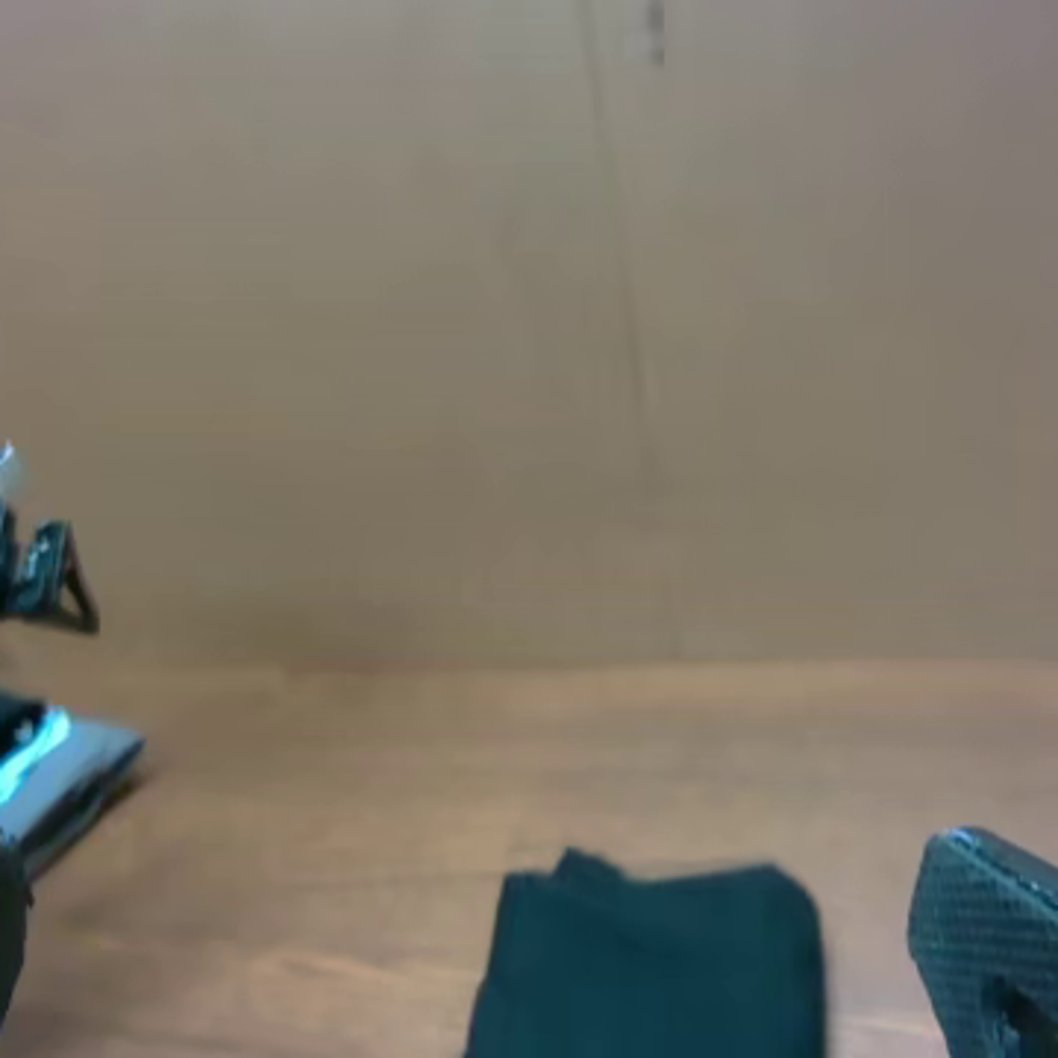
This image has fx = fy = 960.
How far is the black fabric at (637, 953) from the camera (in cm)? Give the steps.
True size ≈ 19.2 cm
Edges: (492, 953), (821, 953)
Apparent size = 821 − 492 = 329 px
Depth = focal length × true size / apparent size = 960 × 19.2 / 329 = 56.0 cm
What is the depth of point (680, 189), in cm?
72.2
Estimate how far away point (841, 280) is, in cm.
72.3
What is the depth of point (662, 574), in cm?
88.4
